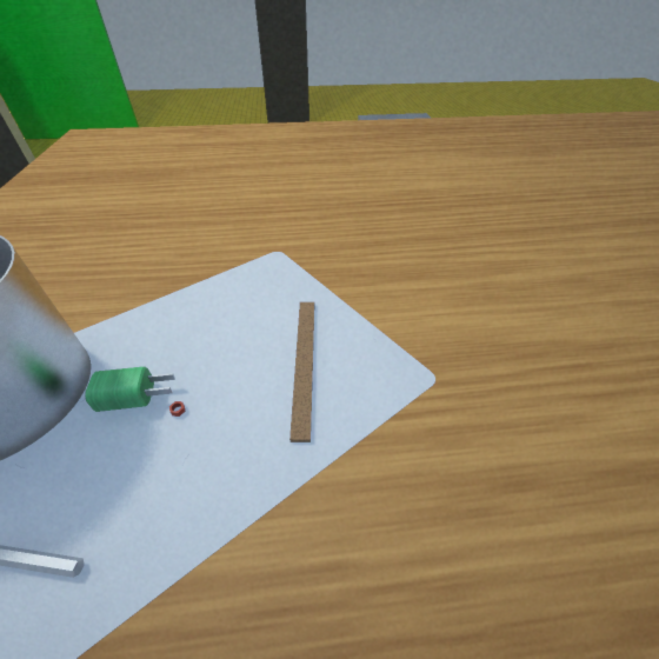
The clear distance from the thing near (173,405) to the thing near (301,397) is 7.8 centimeters.
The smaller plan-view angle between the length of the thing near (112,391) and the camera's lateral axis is 8°.
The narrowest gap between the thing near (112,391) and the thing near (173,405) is 0.6 centimeters.
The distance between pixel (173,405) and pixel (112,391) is 4.1 centimeters.
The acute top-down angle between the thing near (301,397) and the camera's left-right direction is 89°.
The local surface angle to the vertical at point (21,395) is 0°.
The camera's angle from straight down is 45°.
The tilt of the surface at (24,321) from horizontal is 90°.
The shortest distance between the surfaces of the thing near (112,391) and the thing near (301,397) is 8.8 centimeters.
